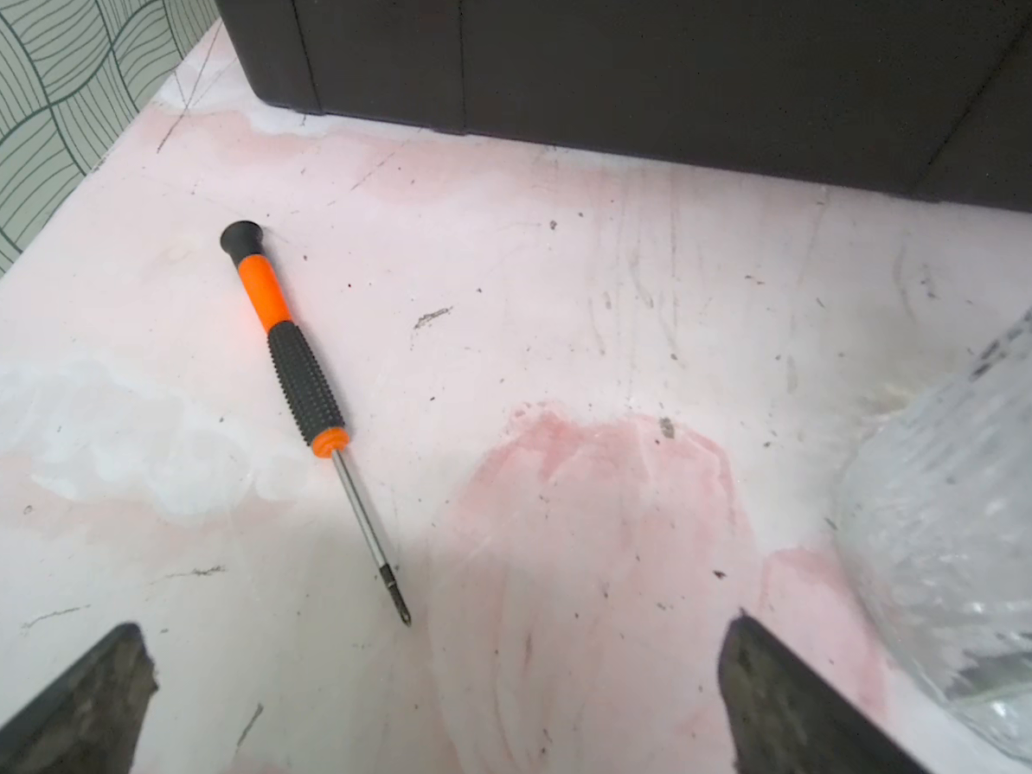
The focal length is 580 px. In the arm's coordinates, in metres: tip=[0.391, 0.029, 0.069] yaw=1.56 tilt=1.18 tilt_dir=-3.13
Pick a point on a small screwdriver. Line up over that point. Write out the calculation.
Small screwdriver: pixel (304, 384)
Going straight down, the gripper lands at: (453, 716)
Gap right in the image ≈ -0.043 m
Gap up in the image ≈ 0.081 m
Image right, in the arm's axes = (cos(yaw), sin(yaw)) = (cos(1.56), sin(1.56)) = (0.011, 1.000)
Image up, in the arm's axes = (-sin(yaw), cos(yaw)) = (-1.000, 0.011)
Move = gap right · image right + gap up · image up = -0.043 · (0.011, 1.000) + 0.081 · (-1.000, 0.011) = (-0.081, -0.042) m
New position = tip + move = (0.391, 0.029) + (-0.081, -0.042) = (0.310, -0.013) m
Length of the move = √((-0.081)² + (-0.042)²) = 0.091 m
Lined up to begin with (within 0.02 m)? 0.091 ≥ 0.02, so no
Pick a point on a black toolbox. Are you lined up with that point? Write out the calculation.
Black toolbox: pixel (933, 9)
Going straight down, the gripper lands at: (453, 716)
Gap right in the image ≈ 0.143 m
Gap up in the image ≈ 0.146 m
Image right, in the arm's axes = (cos(yaw), sin(yaw)) = (cos(1.56), sin(1.56)) = (0.011, 1.000)
Image up, in the arm's axes = (-sin(yaw), cos(yaw)) = (-1.000, 0.011)
Move = gap right · image right + gap up · image up = 0.143 · (0.011, 1.000) + 0.146 · (-1.000, 0.011) = (-0.144, 0.145) m
New position = tip + move = (0.391, 0.029) + (-0.144, 0.145) = (0.247, 0.174) m
Length of the move = √((-0.144)² + 0.145²) = 0.204 m
Lined up (within 0.02 m)? 0.204 ≥ 0.02, so no
